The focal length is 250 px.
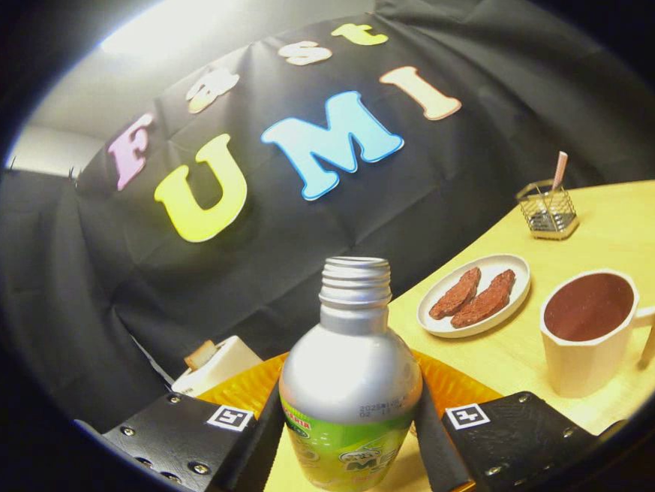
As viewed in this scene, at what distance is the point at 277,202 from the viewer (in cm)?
63.0

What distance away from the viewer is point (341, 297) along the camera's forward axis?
93mm

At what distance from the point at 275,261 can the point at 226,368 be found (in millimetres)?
343

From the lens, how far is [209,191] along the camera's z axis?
0.644m

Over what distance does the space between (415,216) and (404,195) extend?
2.76 inches

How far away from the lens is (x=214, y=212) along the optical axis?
2.095 feet

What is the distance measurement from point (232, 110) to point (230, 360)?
0.793m

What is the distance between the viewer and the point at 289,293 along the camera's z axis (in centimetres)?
63.5

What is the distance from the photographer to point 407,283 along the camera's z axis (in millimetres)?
617

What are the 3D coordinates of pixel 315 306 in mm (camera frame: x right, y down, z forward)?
(-34, 181, 633)

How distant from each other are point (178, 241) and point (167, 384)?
0.671 m

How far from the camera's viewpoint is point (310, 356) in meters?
0.093

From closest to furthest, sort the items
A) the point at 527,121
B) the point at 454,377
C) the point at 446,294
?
the point at 454,377 → the point at 446,294 → the point at 527,121

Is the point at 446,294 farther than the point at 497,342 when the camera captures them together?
Yes

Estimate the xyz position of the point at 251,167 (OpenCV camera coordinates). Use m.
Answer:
(-0.214, -0.248, 0.633)

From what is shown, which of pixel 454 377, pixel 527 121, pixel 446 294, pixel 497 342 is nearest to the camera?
pixel 454 377

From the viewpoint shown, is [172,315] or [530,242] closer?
[530,242]

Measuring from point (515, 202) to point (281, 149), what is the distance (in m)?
0.732

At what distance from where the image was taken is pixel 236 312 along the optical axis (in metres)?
0.646

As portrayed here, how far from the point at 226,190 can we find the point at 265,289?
333 mm

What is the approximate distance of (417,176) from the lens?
2.001 feet

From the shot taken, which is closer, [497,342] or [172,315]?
[497,342]

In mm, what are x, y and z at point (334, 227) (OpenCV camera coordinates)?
(17, -55, 623)
